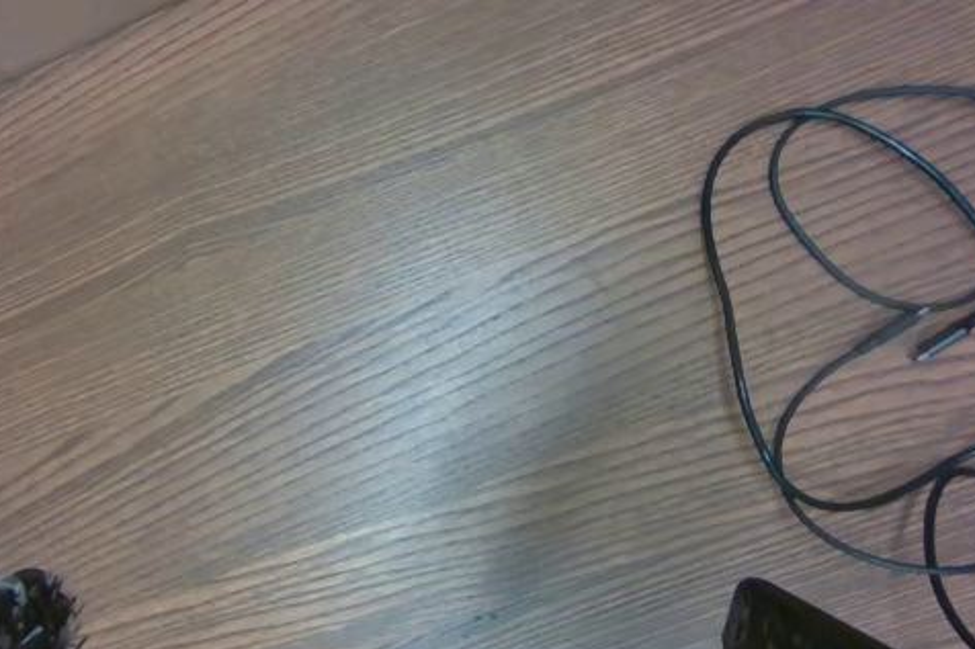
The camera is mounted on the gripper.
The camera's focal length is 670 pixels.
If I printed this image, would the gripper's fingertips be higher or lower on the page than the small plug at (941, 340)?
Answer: lower
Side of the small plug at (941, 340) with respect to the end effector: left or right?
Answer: right
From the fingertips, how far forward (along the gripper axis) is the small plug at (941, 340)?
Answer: approximately 10.9 inches
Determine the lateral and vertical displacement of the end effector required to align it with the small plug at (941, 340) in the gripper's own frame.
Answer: right: 11.9 inches, down: 2.8 inches
